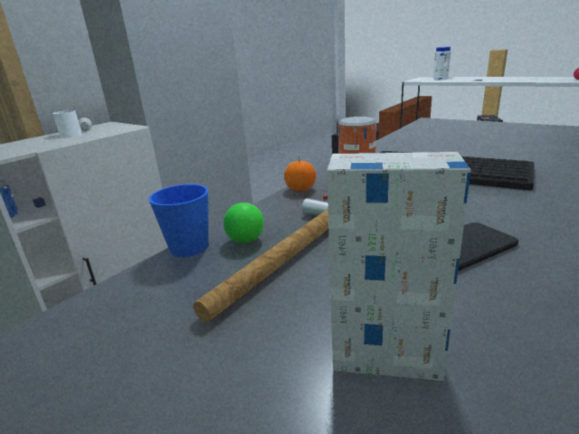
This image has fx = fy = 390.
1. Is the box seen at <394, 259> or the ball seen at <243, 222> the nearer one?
the box
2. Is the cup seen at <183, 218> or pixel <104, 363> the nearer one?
pixel <104, 363>
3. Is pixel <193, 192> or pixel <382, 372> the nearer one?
pixel <382, 372>
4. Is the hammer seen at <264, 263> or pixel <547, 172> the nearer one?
the hammer seen at <264, 263>
